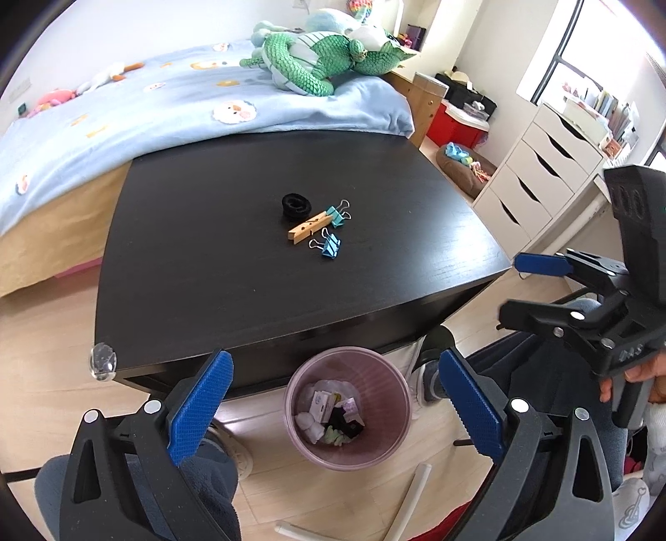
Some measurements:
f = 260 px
### Which of the surface at (203, 233) and the surface at (251, 164) is at the front, depth-wise?
surface at (203, 233)

### Which of the surface at (436, 134) and the surface at (541, 373) is at the front, depth-wise?
surface at (541, 373)

### Which of the surface at (228, 74) and the surface at (412, 247) is at the front, depth-wise?
surface at (412, 247)

### What's the camera depth reading for the surface at (169, 160)? Use millimetres. Digits only.
330

